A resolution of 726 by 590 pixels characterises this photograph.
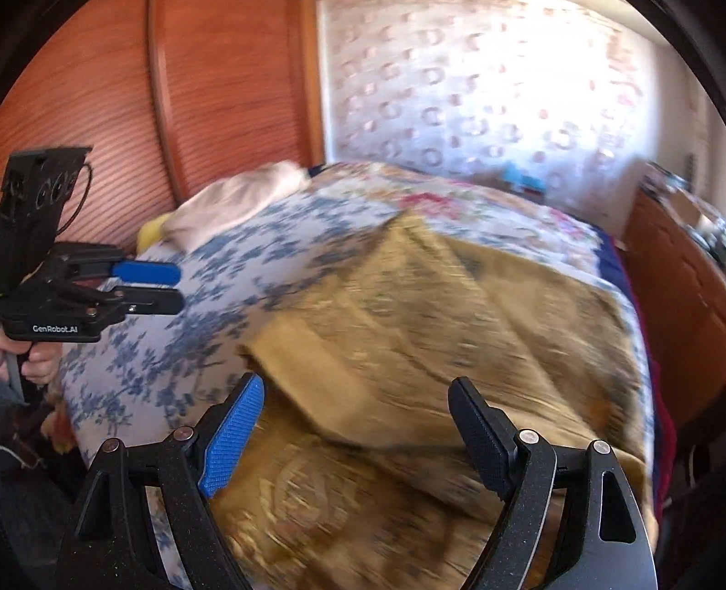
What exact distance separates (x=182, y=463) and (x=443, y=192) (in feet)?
4.290

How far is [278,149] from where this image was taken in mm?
1118

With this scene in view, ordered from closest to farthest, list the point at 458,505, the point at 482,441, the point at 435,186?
1. the point at 482,441
2. the point at 458,505
3. the point at 435,186

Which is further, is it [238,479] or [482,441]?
[238,479]

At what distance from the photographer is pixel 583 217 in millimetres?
1504

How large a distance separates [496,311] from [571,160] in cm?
193.0

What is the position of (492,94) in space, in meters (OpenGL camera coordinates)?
(0.866, 1.327, -1.371)

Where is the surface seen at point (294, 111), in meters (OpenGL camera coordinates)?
(-0.318, 0.869, -1.097)

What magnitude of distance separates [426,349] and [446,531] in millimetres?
122

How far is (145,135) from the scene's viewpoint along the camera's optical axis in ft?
1.934

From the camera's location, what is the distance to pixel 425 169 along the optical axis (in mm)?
1954

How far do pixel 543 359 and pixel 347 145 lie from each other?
234.3cm

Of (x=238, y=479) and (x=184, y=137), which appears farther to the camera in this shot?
(x=184, y=137)

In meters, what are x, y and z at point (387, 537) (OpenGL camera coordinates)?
(0.013, -0.118, -0.100)

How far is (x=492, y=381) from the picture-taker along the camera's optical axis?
6.33 inches

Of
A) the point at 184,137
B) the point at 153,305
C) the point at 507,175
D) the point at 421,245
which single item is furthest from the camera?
the point at 507,175

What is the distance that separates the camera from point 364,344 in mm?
188

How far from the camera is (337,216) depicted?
1.298 ft

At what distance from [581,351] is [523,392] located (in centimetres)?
9.7

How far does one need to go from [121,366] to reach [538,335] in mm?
391

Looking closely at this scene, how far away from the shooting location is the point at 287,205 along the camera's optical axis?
43.7cm

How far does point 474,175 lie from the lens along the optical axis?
1.802 m

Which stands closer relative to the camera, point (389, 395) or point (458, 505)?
point (458, 505)
